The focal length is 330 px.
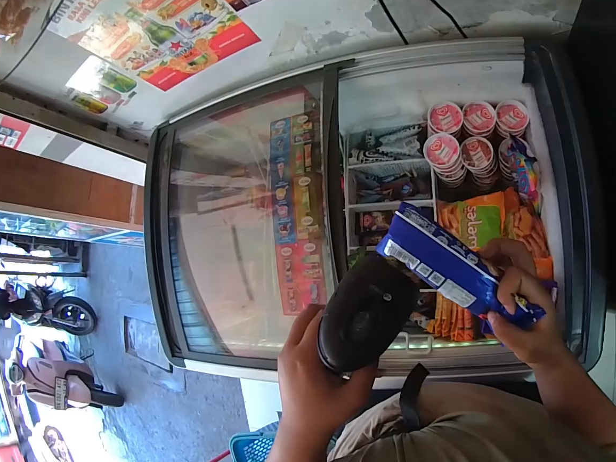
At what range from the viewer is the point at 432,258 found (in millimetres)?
276

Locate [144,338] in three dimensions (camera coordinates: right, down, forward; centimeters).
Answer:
(-139.4, 81.5, 235.4)

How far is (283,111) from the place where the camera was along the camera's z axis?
2.516 feet

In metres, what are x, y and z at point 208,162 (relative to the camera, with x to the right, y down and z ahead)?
(-0.302, -0.202, 0.937)

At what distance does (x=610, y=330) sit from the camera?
88.7cm

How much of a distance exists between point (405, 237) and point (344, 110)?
505 millimetres

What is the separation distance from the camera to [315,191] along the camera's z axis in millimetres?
615

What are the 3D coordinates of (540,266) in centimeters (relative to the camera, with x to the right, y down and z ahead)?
(45.4, 6.4, 52.4)

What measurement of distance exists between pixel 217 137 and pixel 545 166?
945 mm

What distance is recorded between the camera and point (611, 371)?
33.12 inches

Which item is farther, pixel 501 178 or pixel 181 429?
pixel 181 429

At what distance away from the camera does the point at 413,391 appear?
383 millimetres

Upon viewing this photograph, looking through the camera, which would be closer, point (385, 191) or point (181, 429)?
point (385, 191)

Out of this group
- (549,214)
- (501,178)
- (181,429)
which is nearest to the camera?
(549,214)

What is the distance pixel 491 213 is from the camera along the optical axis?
595 mm

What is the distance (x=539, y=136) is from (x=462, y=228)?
25.3cm

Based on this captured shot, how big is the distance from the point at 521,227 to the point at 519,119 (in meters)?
0.233

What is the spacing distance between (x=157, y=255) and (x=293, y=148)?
1.488ft

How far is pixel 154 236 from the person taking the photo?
800mm

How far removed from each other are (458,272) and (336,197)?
1.103ft

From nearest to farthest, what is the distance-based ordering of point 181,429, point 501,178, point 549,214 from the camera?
point 549,214 < point 501,178 < point 181,429

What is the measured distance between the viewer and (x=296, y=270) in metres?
0.619
